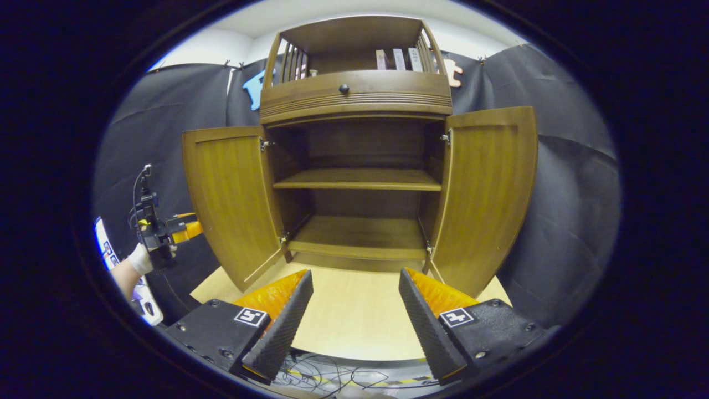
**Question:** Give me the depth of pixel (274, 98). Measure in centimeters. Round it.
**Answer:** 36 cm

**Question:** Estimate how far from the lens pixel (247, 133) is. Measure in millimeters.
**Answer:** 354 mm

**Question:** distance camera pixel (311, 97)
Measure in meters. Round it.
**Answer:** 0.35 m

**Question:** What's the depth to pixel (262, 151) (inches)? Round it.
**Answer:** 17 in

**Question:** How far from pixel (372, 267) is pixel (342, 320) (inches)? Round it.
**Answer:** 10 in

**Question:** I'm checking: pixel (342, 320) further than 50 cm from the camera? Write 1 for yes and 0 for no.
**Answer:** 0

